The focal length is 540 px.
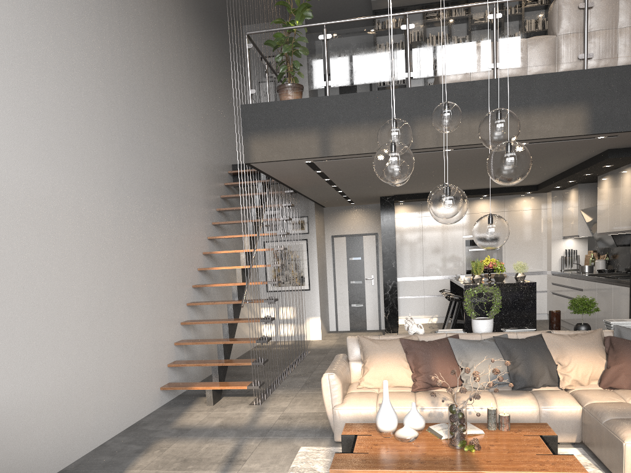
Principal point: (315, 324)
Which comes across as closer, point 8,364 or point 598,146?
point 8,364

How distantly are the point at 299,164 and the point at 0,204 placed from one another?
310 cm

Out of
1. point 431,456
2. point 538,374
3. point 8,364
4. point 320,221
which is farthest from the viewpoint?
point 320,221

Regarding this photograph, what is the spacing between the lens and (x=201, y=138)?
7.76 metres

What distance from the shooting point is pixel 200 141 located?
25.4 feet

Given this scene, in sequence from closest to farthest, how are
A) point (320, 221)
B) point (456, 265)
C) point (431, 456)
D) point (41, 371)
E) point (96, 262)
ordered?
point (431, 456) < point (41, 371) < point (96, 262) < point (456, 265) < point (320, 221)

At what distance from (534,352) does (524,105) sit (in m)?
2.41

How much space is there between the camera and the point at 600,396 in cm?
433

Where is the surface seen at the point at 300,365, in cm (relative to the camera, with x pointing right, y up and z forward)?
(-23, -63, 818)

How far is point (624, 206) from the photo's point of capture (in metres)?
6.78

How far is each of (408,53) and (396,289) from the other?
5.09 meters

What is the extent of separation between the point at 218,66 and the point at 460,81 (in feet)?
15.4

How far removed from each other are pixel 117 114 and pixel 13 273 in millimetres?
2333

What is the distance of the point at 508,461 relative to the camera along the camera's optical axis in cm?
320

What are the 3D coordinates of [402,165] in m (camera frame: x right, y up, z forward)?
(0.49, 0.88, 3.01)

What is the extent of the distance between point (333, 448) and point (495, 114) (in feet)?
9.23

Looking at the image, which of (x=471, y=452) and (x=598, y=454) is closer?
(x=471, y=452)

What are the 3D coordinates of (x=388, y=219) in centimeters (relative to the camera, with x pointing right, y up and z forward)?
(134, 192, 987)

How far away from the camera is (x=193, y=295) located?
7.28 meters

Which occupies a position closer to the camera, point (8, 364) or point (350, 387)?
point (8, 364)

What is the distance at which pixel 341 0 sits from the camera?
9.23m

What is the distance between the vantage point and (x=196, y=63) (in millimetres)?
7694

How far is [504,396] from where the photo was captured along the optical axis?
4.47m
